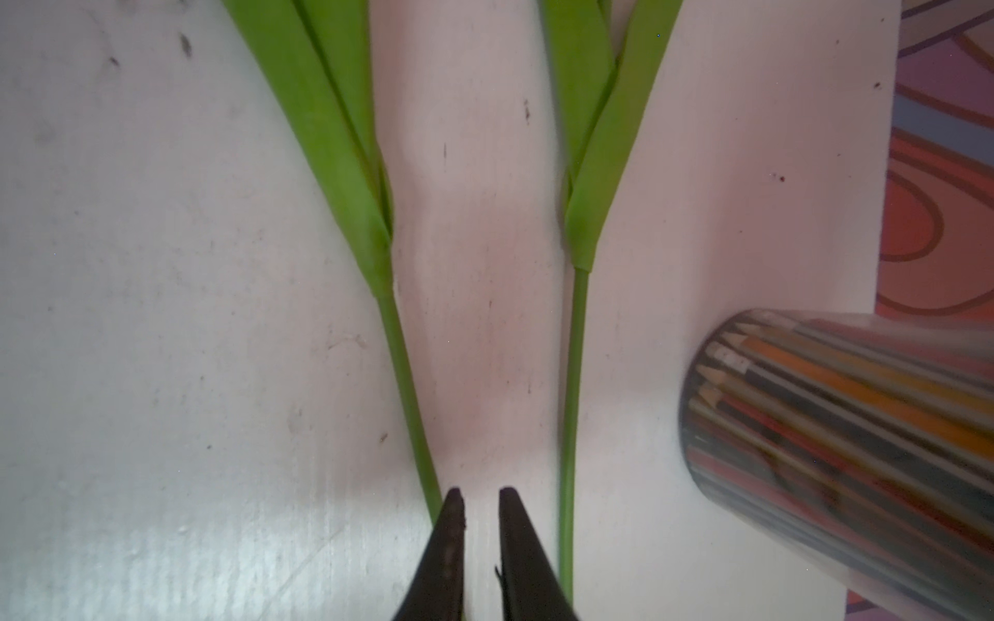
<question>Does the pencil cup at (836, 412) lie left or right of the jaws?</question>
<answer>Right</answer>
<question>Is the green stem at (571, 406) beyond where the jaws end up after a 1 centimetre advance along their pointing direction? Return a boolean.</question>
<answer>True</answer>
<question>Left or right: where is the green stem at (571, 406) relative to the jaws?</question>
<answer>Right</answer>
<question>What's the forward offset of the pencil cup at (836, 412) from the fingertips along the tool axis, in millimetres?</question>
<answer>About 16 millimetres</answer>
